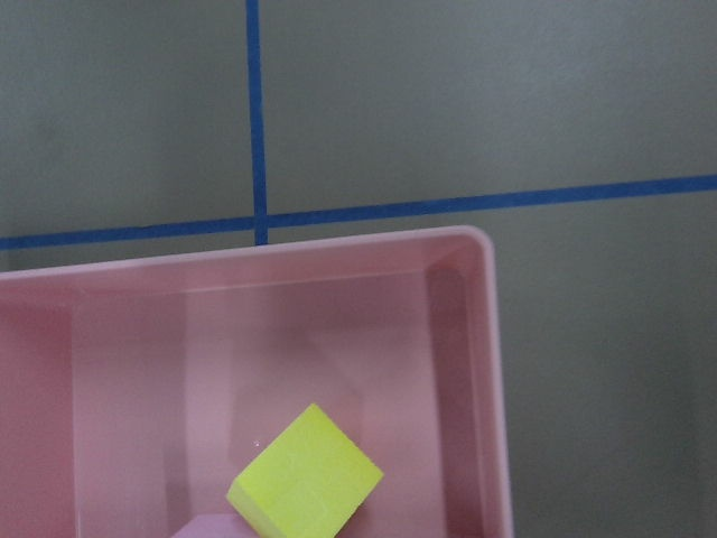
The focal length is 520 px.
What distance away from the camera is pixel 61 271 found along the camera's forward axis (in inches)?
11.67

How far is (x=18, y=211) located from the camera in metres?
0.424

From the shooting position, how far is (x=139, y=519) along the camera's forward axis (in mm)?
382

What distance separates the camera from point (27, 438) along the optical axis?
0.358m

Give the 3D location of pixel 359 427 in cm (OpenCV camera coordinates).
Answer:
(0.0, 11.2, 36.0)

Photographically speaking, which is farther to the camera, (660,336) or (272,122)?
(272,122)

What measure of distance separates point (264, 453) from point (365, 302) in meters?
0.123

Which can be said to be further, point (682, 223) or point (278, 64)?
point (278, 64)

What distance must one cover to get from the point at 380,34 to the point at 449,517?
34.5cm

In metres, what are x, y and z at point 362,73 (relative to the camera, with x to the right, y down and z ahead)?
(0.003, -0.144, 0.383)

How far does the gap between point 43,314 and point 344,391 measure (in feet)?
0.750

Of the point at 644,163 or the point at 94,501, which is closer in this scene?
the point at 644,163

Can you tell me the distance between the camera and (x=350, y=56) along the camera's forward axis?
0.385m

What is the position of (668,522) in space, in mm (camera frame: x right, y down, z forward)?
(195, 161, 324)

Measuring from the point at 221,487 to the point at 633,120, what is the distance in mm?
385

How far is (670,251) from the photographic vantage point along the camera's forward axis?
13.28 inches

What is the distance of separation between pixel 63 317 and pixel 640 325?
1.362 ft

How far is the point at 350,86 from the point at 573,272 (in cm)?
20.7

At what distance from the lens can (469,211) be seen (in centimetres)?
36.2

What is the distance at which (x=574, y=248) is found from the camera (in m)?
0.348

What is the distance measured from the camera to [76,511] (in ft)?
1.283
